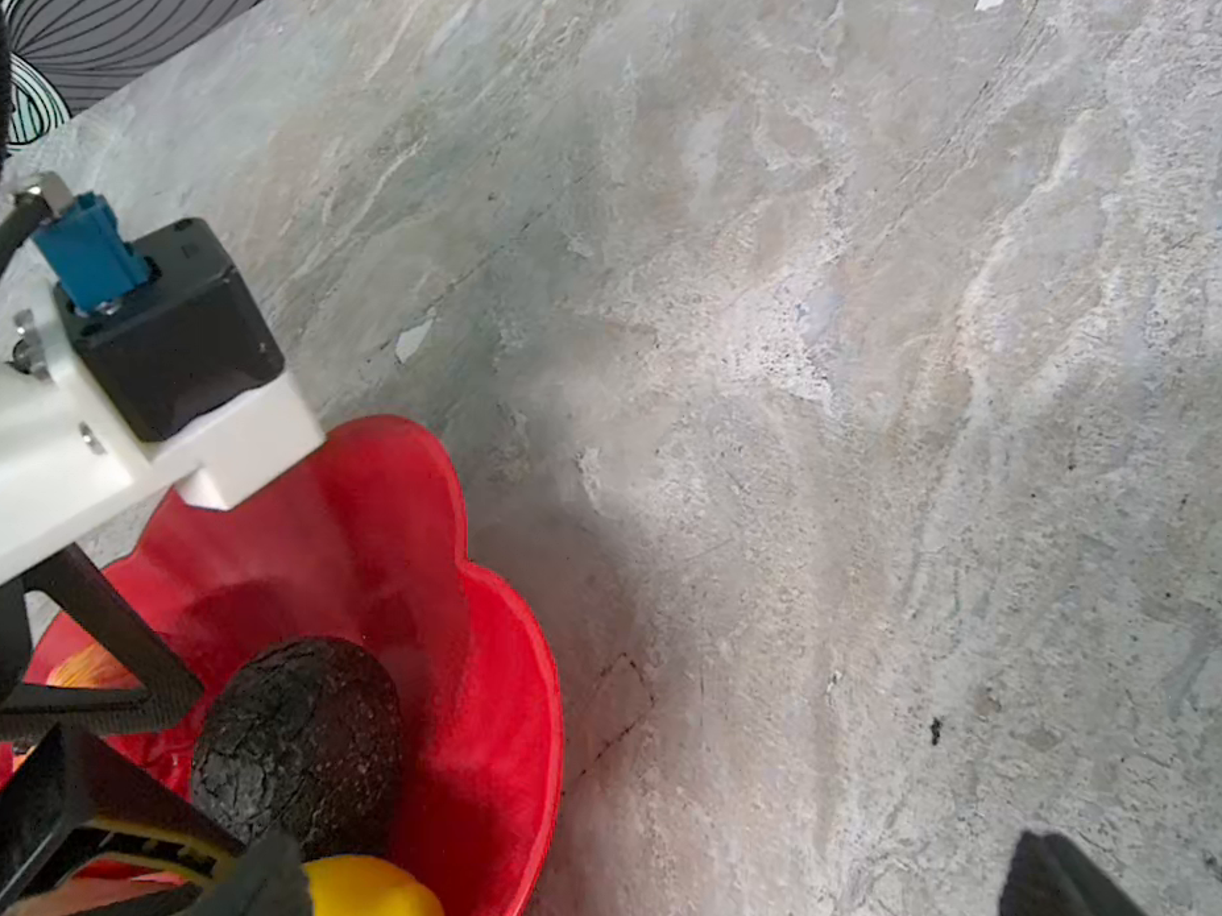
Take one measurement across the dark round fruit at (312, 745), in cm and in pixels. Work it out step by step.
True size ~ 5.5 cm
Edge pixels: (207, 717), (401, 769)
Apparent size = sqrt((401 - 207)**2 + (769 - 717)**2) = 201 px
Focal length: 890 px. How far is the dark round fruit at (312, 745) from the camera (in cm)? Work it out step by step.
Distance from the camera = focal length * true size / apparent size = 890 * 5.5 / 201 = 24.4 cm
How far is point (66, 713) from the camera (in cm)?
22.8
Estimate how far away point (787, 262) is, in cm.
28.8
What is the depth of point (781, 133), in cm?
31.4
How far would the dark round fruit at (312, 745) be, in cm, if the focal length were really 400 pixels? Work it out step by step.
Distance from the camera = focal length * true size / apparent size = 400 * 5.5 / 201 = 10.9 cm
